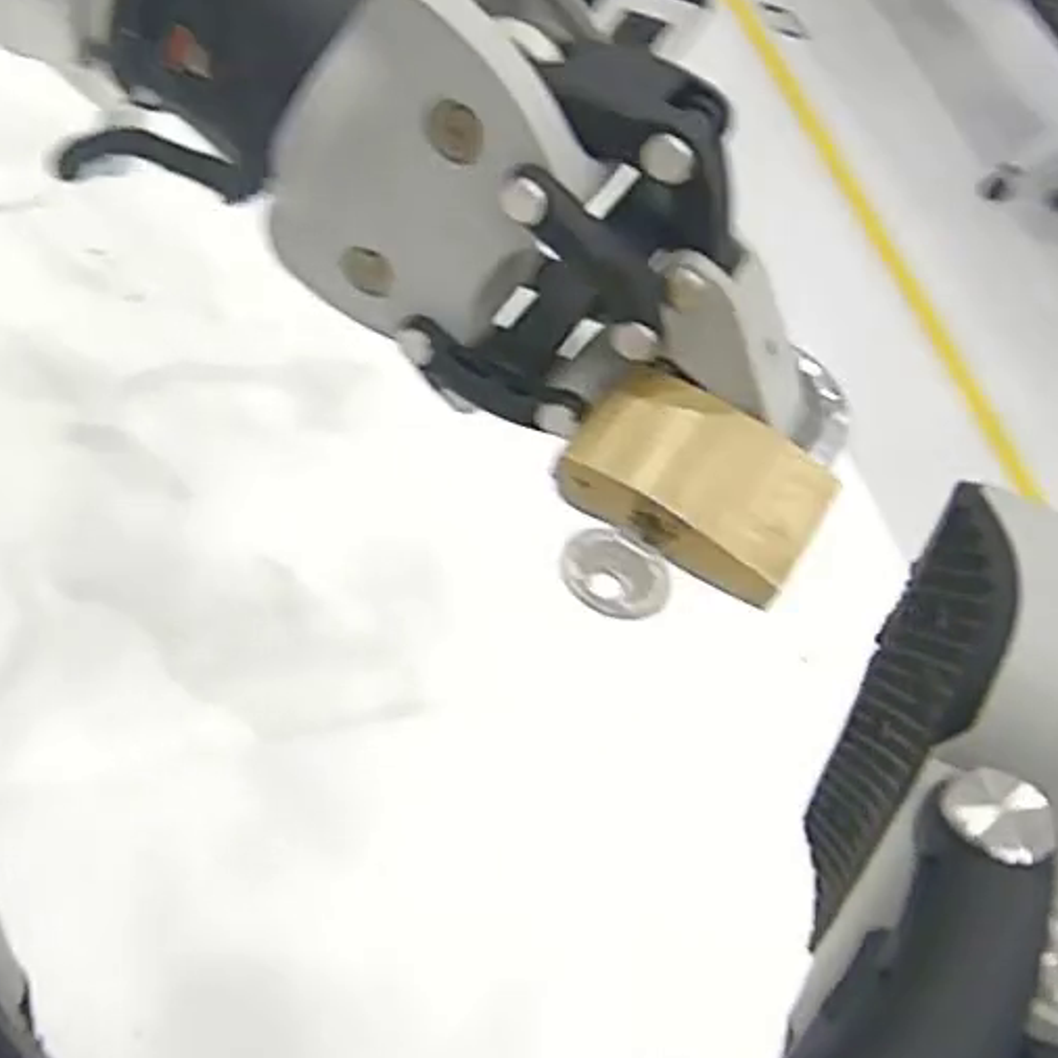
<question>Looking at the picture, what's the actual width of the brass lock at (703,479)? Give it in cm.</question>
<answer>3</answer>
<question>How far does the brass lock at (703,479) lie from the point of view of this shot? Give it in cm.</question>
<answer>18</answer>
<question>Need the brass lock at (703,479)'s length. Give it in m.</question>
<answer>0.05</answer>
